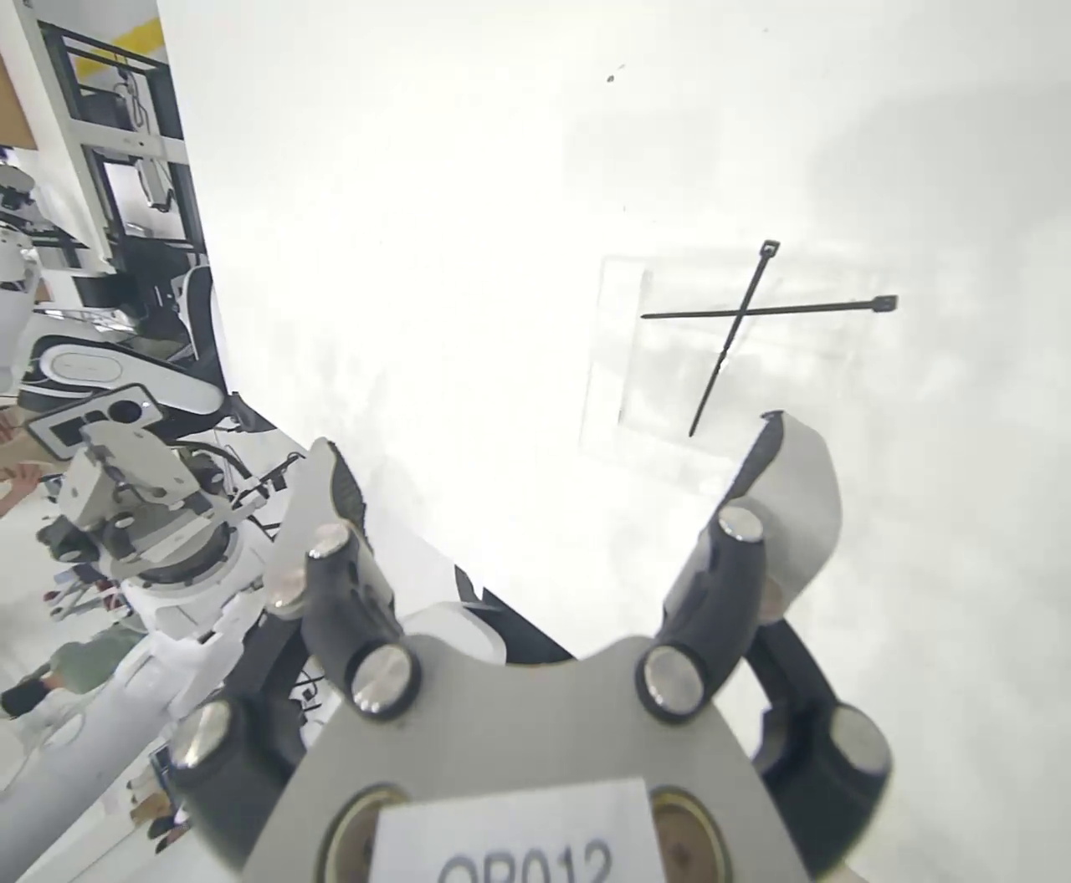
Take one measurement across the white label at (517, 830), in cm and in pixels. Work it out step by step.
Real size ≈ 3.2 cm
Opposite edges: (376, 830), (654, 830)
Size in the image = 654 − 376 = 278 px
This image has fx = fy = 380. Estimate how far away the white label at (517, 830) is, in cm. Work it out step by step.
Distance = focal length × real size ÷ size in the image = 380 × 3.2 ÷ 278 = 4.4 cm
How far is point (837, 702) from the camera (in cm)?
7.2
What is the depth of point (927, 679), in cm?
16.0
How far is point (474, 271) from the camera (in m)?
0.244
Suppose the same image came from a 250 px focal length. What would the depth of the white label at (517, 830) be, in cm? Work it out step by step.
Distance = focal length × real size ÷ size in the image = 250 × 3.2 ÷ 278 = 2.9 cm
